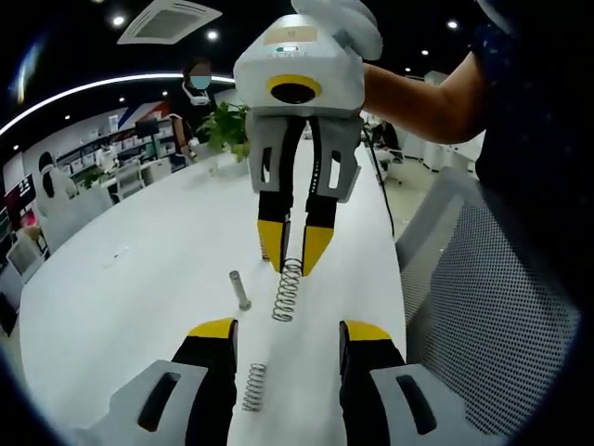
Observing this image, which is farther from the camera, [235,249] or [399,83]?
[235,249]

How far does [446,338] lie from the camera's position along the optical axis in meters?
0.14

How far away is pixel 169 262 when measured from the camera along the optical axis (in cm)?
31.1

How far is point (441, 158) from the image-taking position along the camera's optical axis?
10.514 feet

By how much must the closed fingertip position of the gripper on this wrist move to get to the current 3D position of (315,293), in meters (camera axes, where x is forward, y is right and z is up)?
(0.131, 0.024, -0.024)

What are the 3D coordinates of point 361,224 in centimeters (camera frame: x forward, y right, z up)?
(38.5, 13.8, 1.1)

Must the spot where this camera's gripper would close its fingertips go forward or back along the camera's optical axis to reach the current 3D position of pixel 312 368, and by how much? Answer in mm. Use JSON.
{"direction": "forward", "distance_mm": 44}

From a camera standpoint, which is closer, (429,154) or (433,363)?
(433,363)

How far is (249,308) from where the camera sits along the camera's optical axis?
0.23 m

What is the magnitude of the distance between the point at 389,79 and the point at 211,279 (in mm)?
369

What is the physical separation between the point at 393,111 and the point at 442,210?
0.16 m

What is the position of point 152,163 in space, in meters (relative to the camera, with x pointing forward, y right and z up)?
(2.314, -2.173, 1.025)

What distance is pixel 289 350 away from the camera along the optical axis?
0.18m

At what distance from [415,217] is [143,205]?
2.852 ft

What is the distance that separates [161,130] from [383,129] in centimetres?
469.9

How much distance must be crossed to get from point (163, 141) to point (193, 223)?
433.2cm

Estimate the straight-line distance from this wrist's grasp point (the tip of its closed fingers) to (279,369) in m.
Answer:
0.09

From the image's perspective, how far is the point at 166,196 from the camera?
662 millimetres

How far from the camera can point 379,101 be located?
18.6 centimetres

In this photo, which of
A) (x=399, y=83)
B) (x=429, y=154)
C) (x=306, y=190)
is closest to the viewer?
(x=399, y=83)

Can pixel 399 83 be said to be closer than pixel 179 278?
Yes

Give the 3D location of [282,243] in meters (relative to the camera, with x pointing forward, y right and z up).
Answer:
(0.152, -0.009, -0.011)

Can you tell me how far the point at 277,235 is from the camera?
150 mm

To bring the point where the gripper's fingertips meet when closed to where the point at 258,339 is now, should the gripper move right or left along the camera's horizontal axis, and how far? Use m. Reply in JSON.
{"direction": "left", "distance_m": 0.043}

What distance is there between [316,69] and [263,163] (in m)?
0.08

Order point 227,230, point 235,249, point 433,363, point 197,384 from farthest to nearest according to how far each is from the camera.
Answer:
1. point 227,230
2. point 235,249
3. point 433,363
4. point 197,384

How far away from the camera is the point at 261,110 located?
11.9 cm
